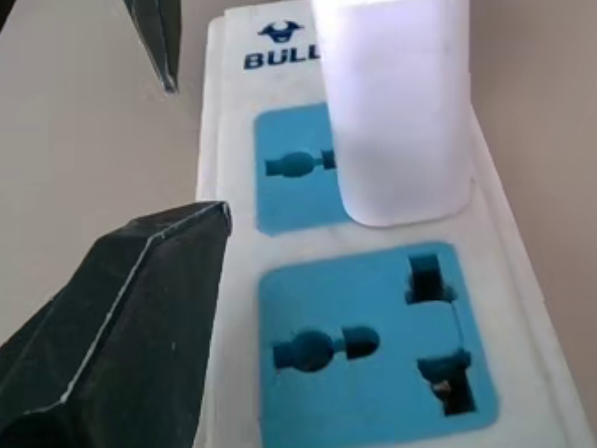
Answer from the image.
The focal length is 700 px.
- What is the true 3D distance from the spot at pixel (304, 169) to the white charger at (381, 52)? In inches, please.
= 1.6
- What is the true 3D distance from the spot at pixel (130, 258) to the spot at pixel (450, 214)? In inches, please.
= 2.7
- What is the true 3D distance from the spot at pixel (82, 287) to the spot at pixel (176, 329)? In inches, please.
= 0.6
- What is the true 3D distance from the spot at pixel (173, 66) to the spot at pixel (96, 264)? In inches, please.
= 4.9
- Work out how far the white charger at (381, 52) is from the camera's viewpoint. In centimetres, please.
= 10.5
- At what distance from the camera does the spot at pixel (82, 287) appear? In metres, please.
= 0.073
